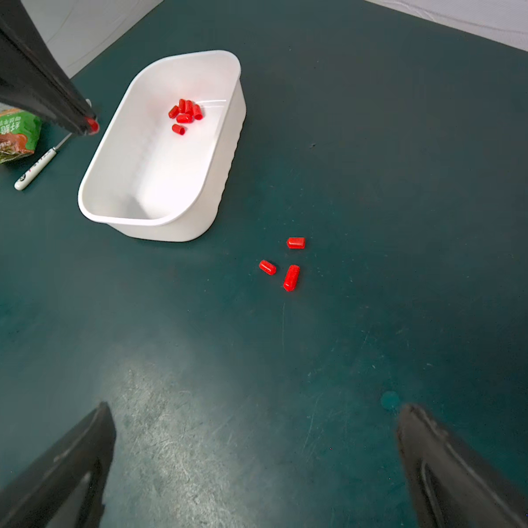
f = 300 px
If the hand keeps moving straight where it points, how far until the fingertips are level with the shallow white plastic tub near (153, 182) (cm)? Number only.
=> 36.3
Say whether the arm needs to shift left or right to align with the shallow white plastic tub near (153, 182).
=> left
